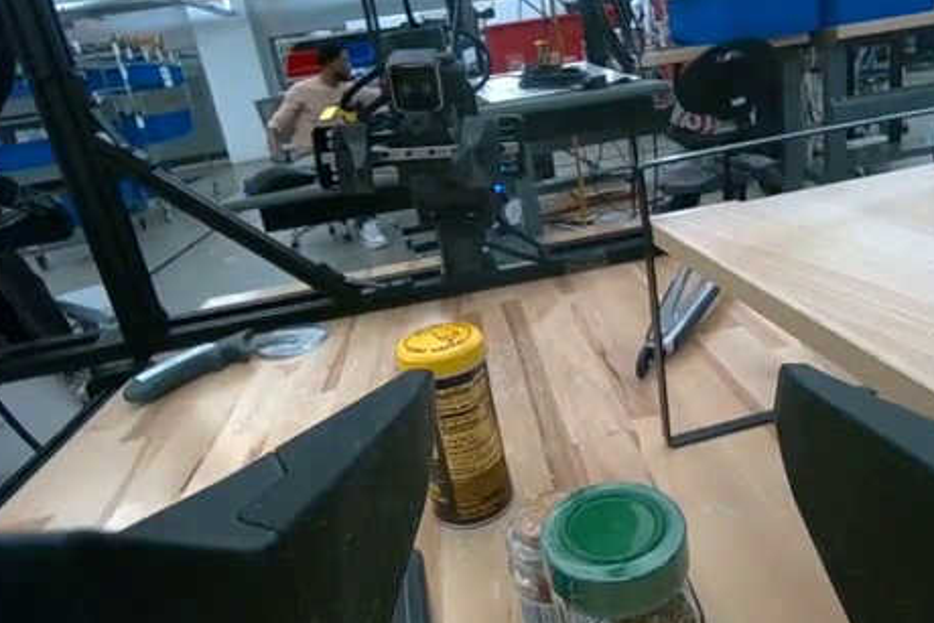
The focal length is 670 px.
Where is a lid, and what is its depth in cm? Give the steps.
Pixel: (616, 552)
Endpoints: (543, 550), (687, 550)
Apparent size = 687 - 543 = 144 px
Actual size ≈ 4.2 cm
Distance = focal length × actual size / apparent size = 670 × 4.2 / 144 = 19.5 cm
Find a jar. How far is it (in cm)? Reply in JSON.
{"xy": [524, 575], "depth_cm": 28.0}
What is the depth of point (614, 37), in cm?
151.1
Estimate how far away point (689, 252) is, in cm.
32.5
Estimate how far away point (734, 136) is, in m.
2.909
